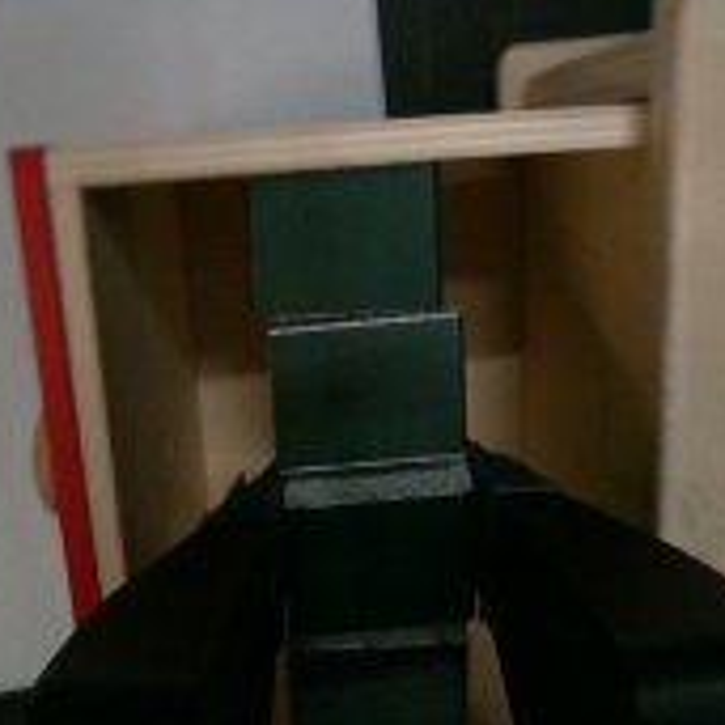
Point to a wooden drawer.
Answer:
[578, 328]

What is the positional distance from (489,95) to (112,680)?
0.678 feet

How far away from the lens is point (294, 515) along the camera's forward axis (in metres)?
0.120

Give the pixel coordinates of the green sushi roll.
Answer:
(358, 379)

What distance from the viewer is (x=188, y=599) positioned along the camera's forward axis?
8.6cm

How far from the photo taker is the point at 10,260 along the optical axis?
8.67 inches

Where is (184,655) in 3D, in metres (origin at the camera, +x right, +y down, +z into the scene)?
(-0.021, 0.026, 0.076)

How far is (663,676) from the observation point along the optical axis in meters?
0.072

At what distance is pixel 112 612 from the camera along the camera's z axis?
0.083 m

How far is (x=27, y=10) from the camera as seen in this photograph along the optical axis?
0.212m

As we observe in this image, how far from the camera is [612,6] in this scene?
24.0 cm

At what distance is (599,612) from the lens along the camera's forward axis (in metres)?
0.082

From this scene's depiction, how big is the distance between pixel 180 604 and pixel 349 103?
172mm

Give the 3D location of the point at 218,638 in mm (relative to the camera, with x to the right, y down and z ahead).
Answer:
(-17, 25, 79)
